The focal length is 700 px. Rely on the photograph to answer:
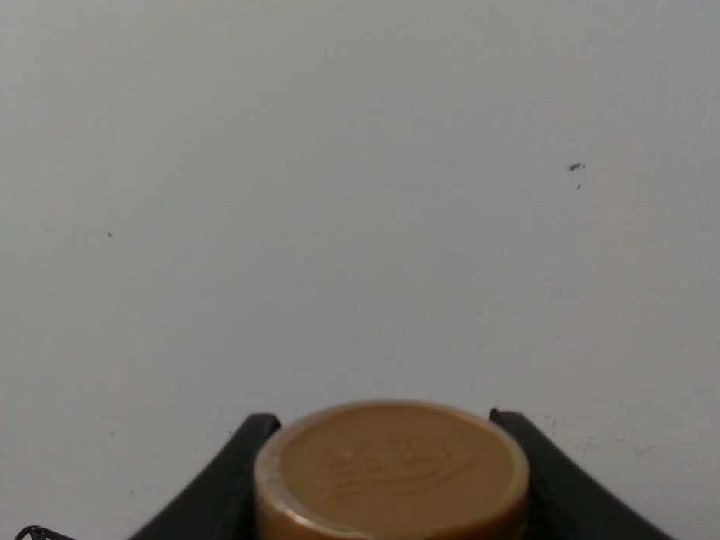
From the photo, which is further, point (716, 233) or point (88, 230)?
point (88, 230)

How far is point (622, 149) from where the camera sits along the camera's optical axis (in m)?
0.267

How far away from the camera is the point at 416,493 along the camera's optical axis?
8.3 centimetres

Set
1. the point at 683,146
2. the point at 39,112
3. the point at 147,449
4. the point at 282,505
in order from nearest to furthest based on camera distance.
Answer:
the point at 282,505
the point at 683,146
the point at 39,112
the point at 147,449

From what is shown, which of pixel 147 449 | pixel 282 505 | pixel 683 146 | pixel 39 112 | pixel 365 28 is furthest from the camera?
pixel 147 449

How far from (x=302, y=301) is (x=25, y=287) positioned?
0.221 metres

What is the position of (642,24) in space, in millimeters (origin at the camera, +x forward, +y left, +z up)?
(249, -100, 87)

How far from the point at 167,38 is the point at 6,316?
10.21 inches

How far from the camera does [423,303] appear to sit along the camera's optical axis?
331 mm

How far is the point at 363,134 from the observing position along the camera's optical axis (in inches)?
12.40

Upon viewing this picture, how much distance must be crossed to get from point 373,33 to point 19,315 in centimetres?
33.4

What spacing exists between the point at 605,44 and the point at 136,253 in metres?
0.278

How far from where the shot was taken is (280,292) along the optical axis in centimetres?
37.0

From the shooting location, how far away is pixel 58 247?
0.441m

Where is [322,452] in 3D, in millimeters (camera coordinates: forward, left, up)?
(91, 5, -24)

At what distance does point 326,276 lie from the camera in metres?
0.352

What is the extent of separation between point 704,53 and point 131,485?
1.457 feet

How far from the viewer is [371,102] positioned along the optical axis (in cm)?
30.7

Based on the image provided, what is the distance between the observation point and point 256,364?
39.7 cm

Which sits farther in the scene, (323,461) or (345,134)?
(345,134)

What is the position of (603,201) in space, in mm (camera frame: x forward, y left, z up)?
(276, -96, 27)

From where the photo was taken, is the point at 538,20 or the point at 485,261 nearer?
the point at 538,20

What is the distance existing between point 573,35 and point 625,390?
0.148 meters
